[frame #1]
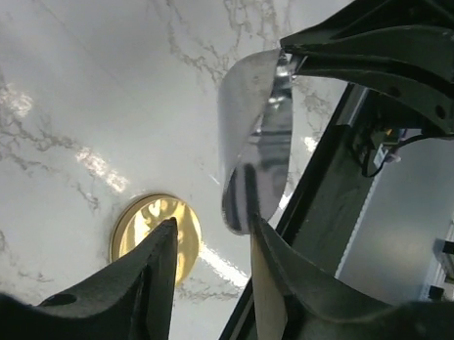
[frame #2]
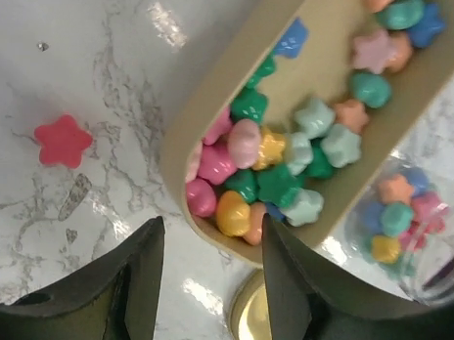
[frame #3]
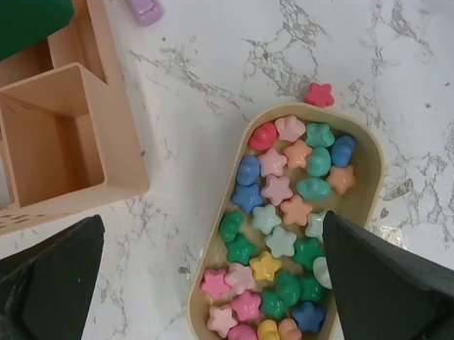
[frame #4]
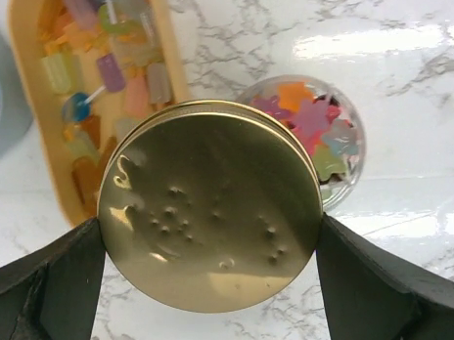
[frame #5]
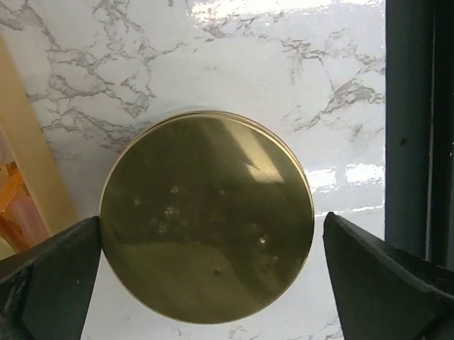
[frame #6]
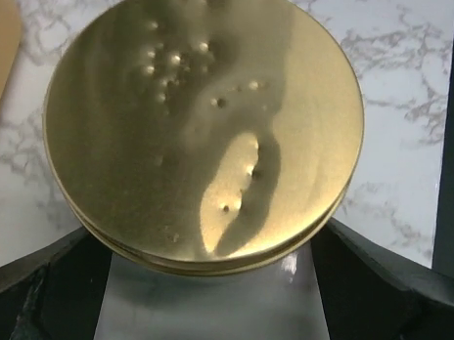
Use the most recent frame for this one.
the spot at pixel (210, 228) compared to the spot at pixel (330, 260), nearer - the spot at pixel (210, 228)
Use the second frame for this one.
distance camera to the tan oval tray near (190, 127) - 16.7 cm
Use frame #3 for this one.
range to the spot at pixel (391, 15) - 31.8 cm
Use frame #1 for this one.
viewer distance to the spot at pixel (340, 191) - 52.7 cm
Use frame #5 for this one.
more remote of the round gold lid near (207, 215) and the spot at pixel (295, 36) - the spot at pixel (295, 36)
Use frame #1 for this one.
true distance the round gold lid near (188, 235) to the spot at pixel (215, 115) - 11.2 cm
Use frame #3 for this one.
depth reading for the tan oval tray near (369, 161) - 28.0 cm
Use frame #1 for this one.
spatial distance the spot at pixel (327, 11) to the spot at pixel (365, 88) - 12.6 cm
